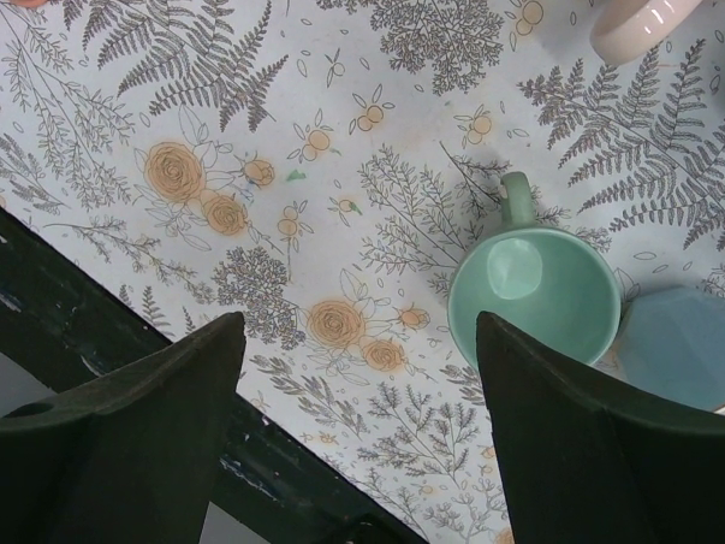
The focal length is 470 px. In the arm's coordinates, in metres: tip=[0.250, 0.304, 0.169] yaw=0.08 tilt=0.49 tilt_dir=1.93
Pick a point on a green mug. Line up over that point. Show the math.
Green mug: pixel (534, 291)
Where the gripper would land: (397, 193)
Gap right in the picture ≈ 0.088 m
Gap up in the picture ≈ -0.060 m
Picture right, in the arm's axes = (cos(yaw), sin(yaw)) = (cos(0.08), sin(0.08)) = (0.997, 0.080)
Picture up, in the arm's axes = (-sin(yaw), cos(yaw)) = (-0.080, 0.997)
Move = gap right · picture right + gap up · picture up = 0.088 · (0.997, 0.080) + (-0.060) · (-0.080, 0.997) = (0.093, -0.053) m
Goal = tip + move = (0.250, 0.304) + (0.093, -0.053) = (0.343, 0.251) m
Length of the move = √(0.093² + (-0.053)²) = 0.107 m
Already lined up (within 0.02 m)? 0.107 ≥ 0.02, so no
